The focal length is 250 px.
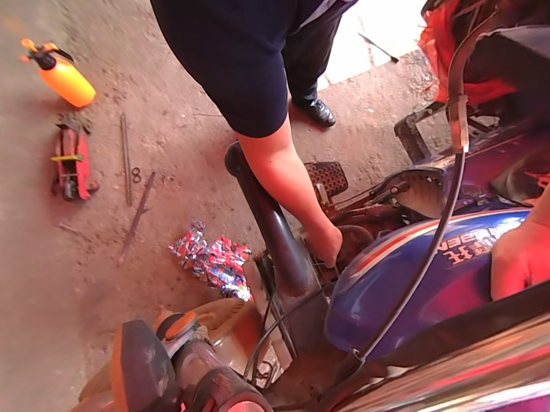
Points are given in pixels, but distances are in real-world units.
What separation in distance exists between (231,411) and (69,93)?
1605 millimetres

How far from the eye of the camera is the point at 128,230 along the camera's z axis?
1178mm

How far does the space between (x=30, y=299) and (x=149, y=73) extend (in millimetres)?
1206

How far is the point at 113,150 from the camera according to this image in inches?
48.49

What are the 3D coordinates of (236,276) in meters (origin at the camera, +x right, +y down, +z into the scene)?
(-0.179, 0.322, 1.136)

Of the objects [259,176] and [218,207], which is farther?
[218,207]

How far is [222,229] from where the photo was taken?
1217 millimetres

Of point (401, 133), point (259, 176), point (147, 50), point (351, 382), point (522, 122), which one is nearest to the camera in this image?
point (351, 382)

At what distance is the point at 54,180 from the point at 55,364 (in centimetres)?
82.0

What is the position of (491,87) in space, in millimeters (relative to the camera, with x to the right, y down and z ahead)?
(586, -321, 681)

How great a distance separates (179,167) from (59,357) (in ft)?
3.33

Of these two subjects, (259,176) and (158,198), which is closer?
(259,176)

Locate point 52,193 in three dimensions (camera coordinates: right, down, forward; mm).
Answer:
(-990, -55, 1083)

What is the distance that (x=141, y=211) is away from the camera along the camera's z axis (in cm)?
118.5

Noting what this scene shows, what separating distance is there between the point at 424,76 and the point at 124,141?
1.70 m

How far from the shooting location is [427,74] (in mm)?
1449

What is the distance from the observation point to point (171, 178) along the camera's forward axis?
125.1cm

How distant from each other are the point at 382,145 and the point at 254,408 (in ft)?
4.61

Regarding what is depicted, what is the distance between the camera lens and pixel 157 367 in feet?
0.87

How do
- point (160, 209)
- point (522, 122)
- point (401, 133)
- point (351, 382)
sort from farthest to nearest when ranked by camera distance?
point (160, 209) > point (401, 133) > point (522, 122) > point (351, 382)

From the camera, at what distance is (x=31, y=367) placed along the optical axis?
3.351 ft

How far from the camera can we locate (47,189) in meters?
1.08

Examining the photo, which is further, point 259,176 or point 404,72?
point 404,72
